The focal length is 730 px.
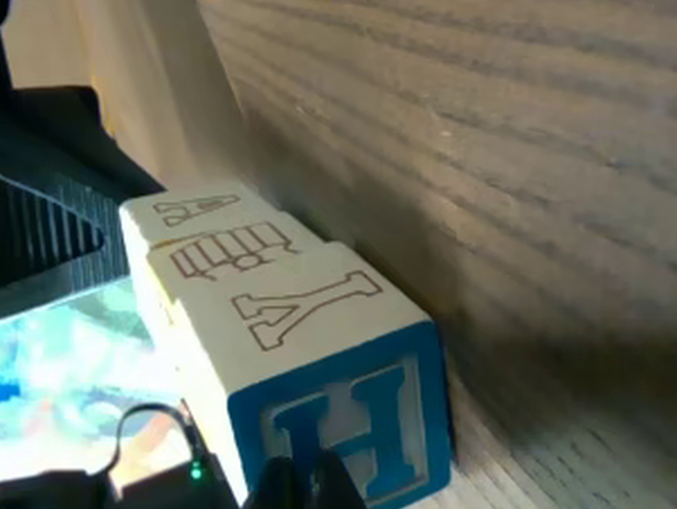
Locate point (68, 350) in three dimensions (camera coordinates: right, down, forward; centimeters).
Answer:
(-39.6, 14.0, 104.6)

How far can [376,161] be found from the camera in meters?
0.097

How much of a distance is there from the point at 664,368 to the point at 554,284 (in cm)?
1.3

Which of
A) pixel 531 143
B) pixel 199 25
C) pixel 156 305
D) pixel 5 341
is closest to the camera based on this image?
pixel 531 143

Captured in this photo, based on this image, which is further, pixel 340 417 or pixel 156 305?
pixel 156 305

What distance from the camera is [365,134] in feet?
0.318

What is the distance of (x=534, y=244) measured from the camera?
67mm

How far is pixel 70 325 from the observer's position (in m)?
1.044

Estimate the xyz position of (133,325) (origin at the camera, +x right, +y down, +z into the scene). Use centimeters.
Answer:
(-30.6, 10.6, 107.2)

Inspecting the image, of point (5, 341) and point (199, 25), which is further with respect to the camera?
point (5, 341)

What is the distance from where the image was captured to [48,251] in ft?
0.620

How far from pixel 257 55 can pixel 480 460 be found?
0.081 metres

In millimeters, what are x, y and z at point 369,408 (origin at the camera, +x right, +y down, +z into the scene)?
(4, 20, 96)

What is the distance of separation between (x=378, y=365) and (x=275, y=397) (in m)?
0.014

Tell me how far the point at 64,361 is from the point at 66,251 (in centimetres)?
93.5

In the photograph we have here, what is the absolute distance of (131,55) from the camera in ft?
1.173

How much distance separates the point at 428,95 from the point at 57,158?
0.133 metres

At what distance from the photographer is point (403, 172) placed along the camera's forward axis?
0.292 ft

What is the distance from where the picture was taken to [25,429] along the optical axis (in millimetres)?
1042

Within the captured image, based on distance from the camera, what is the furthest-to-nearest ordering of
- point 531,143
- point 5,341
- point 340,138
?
point 5,341, point 340,138, point 531,143

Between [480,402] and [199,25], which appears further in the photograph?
[199,25]

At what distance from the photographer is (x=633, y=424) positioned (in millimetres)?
63

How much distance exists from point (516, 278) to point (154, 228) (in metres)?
0.083
